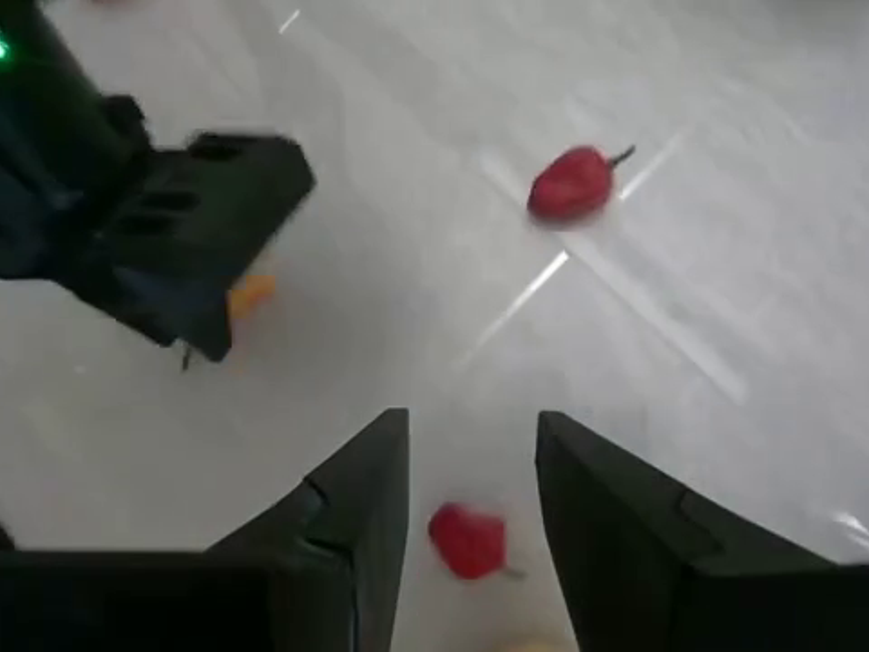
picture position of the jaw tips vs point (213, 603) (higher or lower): higher
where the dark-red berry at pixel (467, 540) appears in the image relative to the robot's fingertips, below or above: below
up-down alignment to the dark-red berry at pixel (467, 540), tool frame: down: 11.8 cm
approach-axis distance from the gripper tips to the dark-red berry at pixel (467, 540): 10.9 cm
